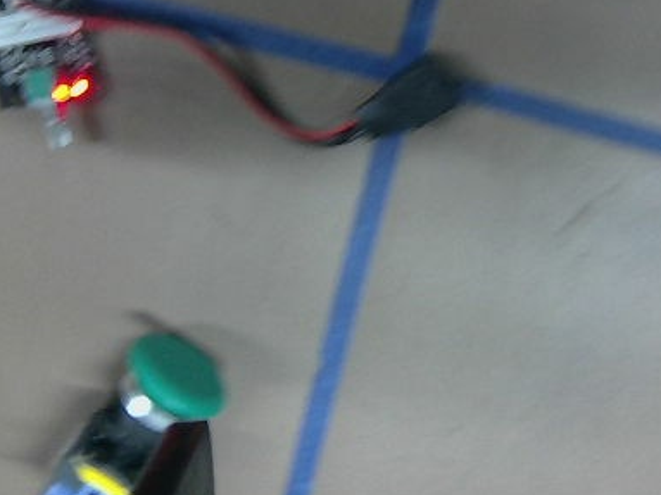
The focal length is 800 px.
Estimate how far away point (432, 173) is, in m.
0.296
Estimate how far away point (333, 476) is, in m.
0.315
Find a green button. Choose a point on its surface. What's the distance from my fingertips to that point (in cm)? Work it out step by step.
Where the fingertips would meet: at (450, 435), depth ≈ 16.0 cm
Green button: at (173, 369), depth ≈ 27.9 cm
Forward = object depth - fingertip depth = 27.9 - 16.0 = 11.9 cm
Right of the fingertips ≈ -8.7 cm
Down from the fingertips ≈ 2.0 cm
Distance = sqrt(forward^2 + right^2 + down^2) = sqrt(11.9^2 + (-8.7)^2 + 2.0^2) = 14.9 cm
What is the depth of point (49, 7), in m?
0.268
